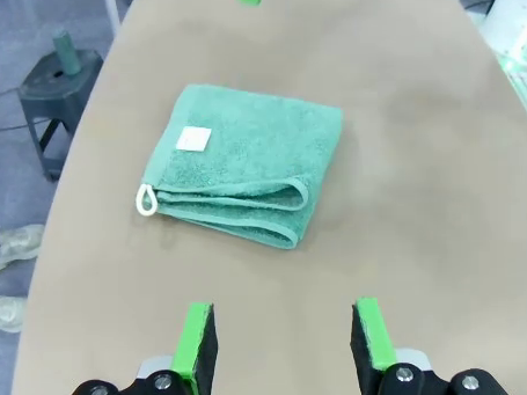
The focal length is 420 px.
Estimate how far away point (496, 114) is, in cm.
51.0
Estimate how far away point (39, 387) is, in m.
0.30
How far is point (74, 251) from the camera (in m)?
0.38
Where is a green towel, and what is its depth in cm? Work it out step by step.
Location: (243, 162)
Edge pixels: (159, 139), (322, 182)
Span in pixels = √((322 - 159)² + (182 - 139)²) = 169 px
Actual span ≈ 17.8 cm
Depth = focal length × actual span / span in pixels = 420 × 17.8 / 169 = 44.2 cm
